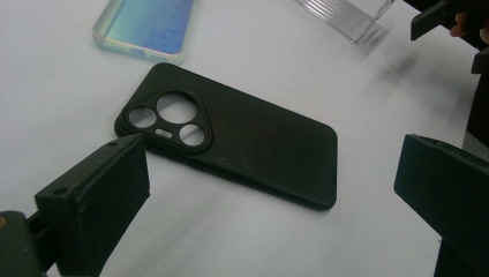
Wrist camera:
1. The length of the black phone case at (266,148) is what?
16.2 cm
